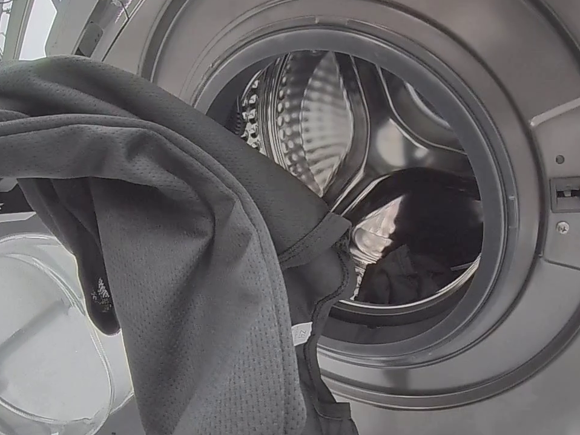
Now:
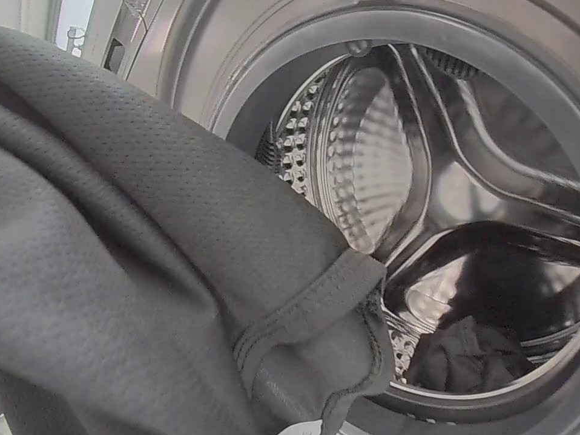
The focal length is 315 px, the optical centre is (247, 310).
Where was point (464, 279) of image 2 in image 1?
[401, 216]
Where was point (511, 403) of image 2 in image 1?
[437, 306]
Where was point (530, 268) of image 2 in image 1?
[458, 205]
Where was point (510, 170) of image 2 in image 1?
[436, 125]
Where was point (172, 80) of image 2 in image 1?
[153, 62]
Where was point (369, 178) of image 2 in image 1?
[314, 131]
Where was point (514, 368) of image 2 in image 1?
[442, 283]
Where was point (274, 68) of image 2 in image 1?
[249, 63]
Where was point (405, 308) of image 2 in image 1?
[354, 245]
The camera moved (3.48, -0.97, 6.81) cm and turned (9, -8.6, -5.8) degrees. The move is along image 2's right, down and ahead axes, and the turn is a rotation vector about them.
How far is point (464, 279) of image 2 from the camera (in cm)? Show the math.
Same point in image 1: (401, 216)
Lens distortion: too large to triangulate
Depth ≈ 40.2 cm
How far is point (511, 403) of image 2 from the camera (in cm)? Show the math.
Same point in image 1: (437, 306)
Lens distortion: too large to triangulate
Depth ≈ 19.3 cm
